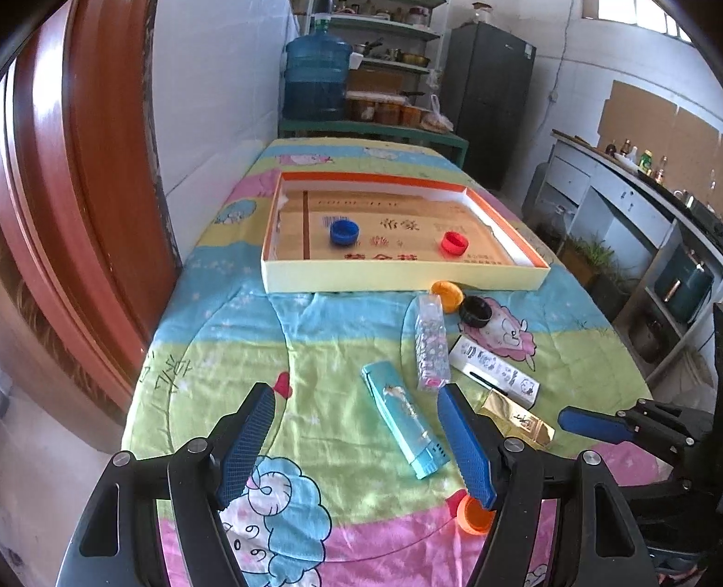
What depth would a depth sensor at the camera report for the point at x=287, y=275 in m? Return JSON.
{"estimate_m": 0.225}
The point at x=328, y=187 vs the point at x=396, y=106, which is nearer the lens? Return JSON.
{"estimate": "point at x=328, y=187"}
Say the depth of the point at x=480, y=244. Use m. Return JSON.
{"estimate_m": 0.345}
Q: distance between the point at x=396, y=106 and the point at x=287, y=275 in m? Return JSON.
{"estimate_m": 1.156}
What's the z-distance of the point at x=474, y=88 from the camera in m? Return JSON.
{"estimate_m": 1.600}
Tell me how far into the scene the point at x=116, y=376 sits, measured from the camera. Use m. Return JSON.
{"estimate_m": 0.200}
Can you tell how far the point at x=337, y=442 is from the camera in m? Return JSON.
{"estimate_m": 0.150}
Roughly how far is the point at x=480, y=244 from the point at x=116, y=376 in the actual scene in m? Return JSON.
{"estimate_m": 0.450}
